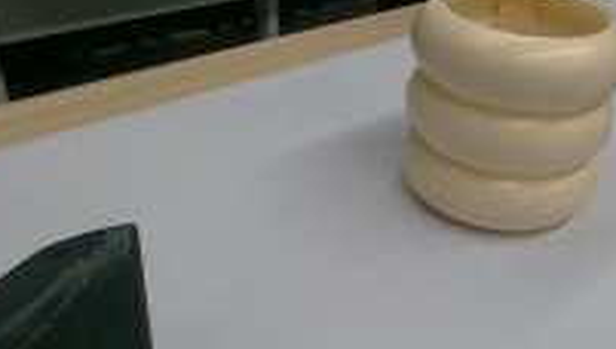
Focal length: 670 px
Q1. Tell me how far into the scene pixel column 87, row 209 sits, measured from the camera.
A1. Looks like 33.9 centimeters.

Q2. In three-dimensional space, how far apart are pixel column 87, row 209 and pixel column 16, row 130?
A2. It comes to 13.3 centimeters.

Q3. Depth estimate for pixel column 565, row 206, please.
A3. 30.8 centimeters.

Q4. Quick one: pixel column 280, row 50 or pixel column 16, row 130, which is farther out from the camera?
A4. Farther: pixel column 280, row 50

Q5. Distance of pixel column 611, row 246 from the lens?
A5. 31.0 centimeters from the camera.

